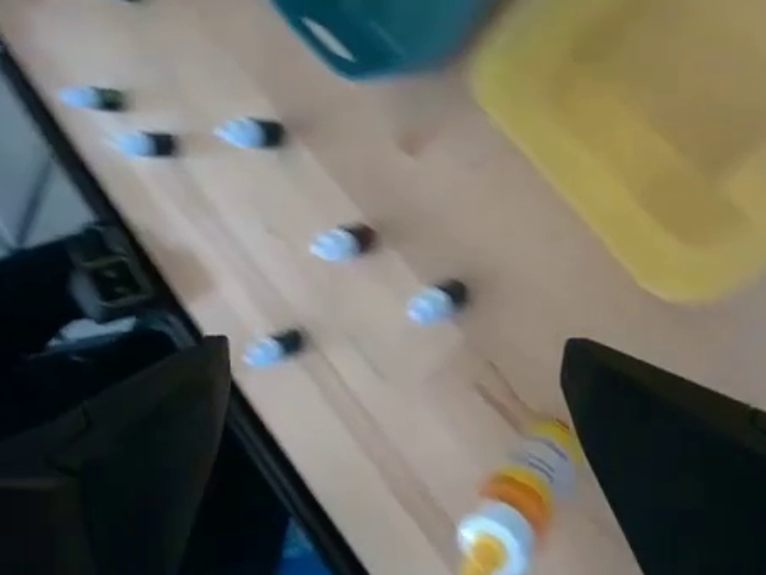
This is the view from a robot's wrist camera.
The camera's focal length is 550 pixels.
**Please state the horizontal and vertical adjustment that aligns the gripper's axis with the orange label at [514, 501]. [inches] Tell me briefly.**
Correction is 2.3 inches to the right and 4.7 inches down.

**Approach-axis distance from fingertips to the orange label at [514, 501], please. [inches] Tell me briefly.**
3.5 inches.

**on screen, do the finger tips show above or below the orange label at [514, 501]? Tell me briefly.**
In the photo, the finger tips are above the orange label at [514, 501].

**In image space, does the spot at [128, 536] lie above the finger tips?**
No.

